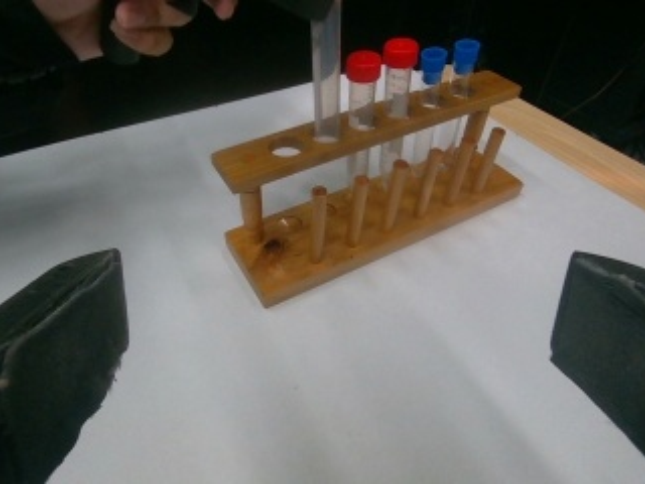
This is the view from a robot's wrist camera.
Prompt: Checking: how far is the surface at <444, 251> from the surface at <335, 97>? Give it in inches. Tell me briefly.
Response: Roughly 5.6 in in a straight line.

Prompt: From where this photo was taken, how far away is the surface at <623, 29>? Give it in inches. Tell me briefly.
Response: Roughly 49.4 in from the viewpoint.

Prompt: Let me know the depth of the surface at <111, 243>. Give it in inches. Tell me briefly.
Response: About 13.0 in.

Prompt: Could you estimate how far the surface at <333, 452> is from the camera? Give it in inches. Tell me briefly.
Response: I'd estimate 9.0 in.

